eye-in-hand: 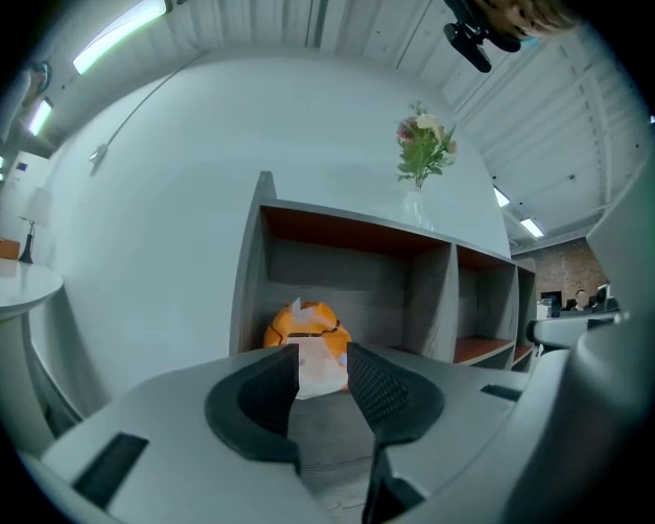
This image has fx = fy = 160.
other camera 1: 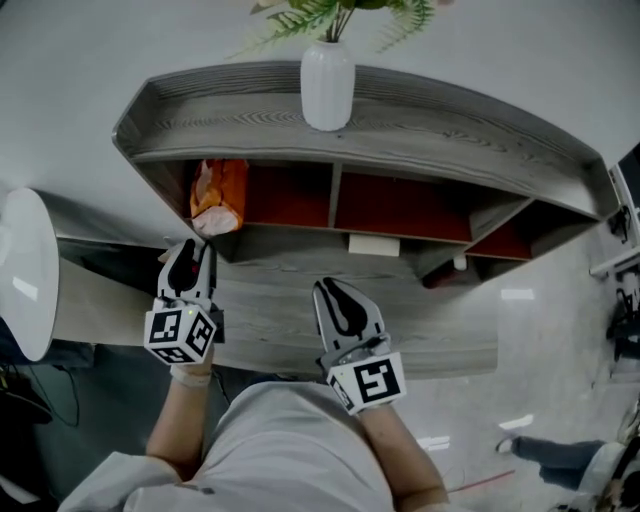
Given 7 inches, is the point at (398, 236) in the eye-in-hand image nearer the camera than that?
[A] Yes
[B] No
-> B
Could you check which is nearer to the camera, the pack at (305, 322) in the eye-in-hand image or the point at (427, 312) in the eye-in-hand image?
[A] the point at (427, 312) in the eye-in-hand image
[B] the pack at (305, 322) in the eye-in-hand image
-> B
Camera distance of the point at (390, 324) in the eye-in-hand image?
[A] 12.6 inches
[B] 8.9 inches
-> A
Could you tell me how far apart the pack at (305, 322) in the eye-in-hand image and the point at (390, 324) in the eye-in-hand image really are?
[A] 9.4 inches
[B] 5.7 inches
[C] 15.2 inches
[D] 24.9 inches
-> A
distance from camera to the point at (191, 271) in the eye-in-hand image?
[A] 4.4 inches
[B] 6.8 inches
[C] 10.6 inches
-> C
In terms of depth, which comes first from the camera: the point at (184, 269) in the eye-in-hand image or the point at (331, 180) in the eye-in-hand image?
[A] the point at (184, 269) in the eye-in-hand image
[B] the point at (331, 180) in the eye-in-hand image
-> A
